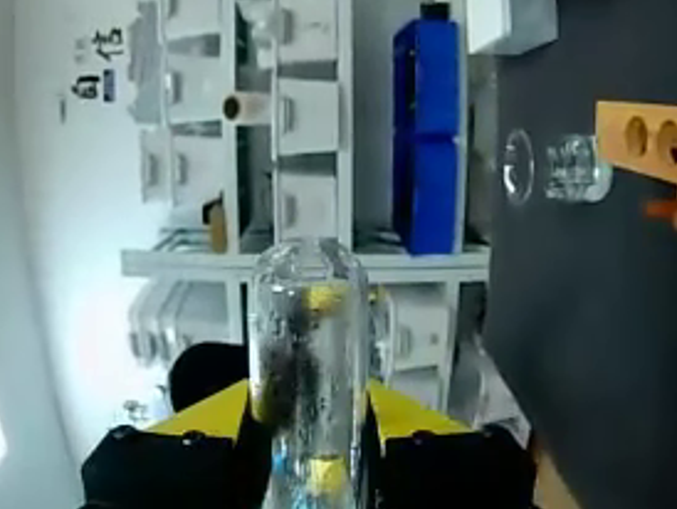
Which one's nearer, the surface at x=485, y=233 or the surface at x=658, y=391?
Answer: The surface at x=658, y=391 is closer to the camera.
I need to know: is the surface at x=8, y=92 nearer the camera than the surface at x=60, y=381 is?
Answer: Yes.
Estimate the real-world distance between the surface at x=485, y=233 and the surface at x=63, y=109.
Answer: They're about 2.10 m apart.
Estimate the camera's range to the surface at x=63, y=109.
Answer: The depth is 2.28 m.
Estimate the real-world distance between the surface at x=8, y=92 and the surface at x=186, y=245.
Answer: Just about 1.27 m.
I'm wondering how far the surface at x=376, y=100 is from the surface at x=60, y=381.
Answer: I'd say 2.39 m.
